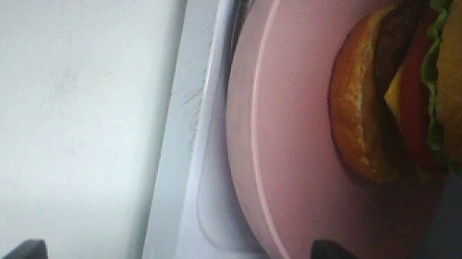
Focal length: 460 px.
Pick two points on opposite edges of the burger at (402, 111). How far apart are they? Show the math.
True span ~ 10.2 cm
Edge pixels: (402, 0), (402, 179)
Apparent span = 179 - 0 = 179 px
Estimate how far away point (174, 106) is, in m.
0.243
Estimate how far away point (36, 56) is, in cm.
22.4
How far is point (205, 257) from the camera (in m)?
0.241
